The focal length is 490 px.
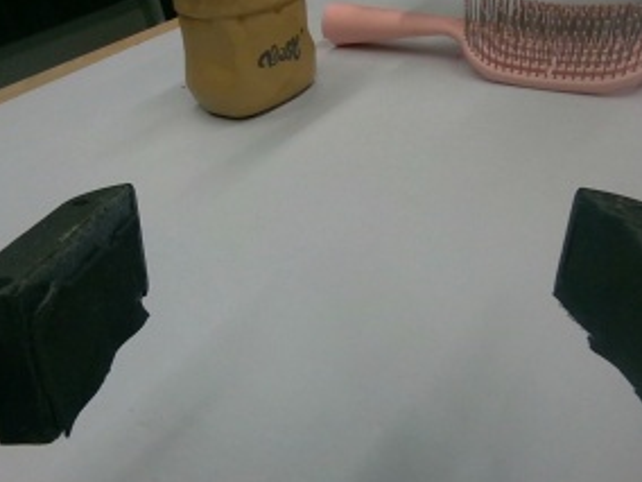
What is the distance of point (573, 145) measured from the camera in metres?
0.242

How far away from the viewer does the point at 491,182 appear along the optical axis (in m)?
0.227

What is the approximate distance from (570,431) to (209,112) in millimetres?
258

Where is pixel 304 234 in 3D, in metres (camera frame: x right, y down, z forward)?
(-0.007, -0.003, 0.214)

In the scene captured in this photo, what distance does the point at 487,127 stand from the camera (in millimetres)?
264

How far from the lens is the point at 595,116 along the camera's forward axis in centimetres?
26.1

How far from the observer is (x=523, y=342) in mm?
160

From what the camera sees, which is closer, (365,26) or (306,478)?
(306,478)

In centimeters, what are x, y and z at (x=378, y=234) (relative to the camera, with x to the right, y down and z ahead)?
(2.4, -0.3, 20.8)

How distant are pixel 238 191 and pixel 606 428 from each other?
0.179 m

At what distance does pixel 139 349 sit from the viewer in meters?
0.175

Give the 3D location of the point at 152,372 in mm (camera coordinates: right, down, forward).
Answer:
(-57, 44, 166)

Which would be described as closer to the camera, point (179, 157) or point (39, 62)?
point (179, 157)

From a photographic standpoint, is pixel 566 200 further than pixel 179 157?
No

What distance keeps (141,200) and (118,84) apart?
0.574 ft

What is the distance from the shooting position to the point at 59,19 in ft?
5.228

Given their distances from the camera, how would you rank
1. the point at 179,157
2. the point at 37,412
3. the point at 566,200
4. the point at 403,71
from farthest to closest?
1. the point at 403,71
2. the point at 179,157
3. the point at 566,200
4. the point at 37,412

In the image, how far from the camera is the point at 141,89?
1.186 ft

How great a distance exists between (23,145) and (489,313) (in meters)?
0.300

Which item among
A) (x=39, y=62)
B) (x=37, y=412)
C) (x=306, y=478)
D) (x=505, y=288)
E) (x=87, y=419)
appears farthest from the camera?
(x=39, y=62)

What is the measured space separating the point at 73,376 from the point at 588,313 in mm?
90

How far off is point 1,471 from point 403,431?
0.392 ft

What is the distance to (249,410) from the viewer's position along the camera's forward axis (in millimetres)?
152
